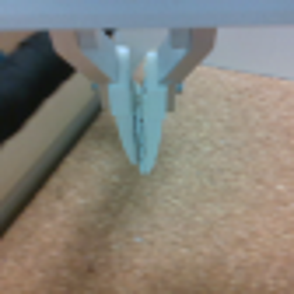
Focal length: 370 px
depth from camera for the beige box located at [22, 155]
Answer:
The estimated depth of the beige box located at [22, 155] from the camera is 327 millimeters.
